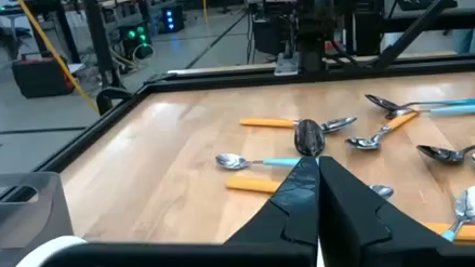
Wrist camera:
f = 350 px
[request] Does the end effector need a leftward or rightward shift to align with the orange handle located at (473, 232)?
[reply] right
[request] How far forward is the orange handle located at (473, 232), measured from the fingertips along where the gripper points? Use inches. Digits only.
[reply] 6.1
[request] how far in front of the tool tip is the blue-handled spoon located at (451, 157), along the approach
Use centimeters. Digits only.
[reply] 26.9
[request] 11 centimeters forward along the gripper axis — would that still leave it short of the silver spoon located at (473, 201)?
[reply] yes
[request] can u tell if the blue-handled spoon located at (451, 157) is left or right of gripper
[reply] right
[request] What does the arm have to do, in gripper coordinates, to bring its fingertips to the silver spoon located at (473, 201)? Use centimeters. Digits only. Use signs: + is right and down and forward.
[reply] 16.7, 13.0, 18.3
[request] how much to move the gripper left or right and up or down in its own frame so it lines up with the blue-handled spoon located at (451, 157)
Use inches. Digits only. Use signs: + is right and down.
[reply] 7.3, 5.0
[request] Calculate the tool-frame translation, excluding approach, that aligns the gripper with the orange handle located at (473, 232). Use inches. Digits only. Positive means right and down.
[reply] 6.1, 5.6
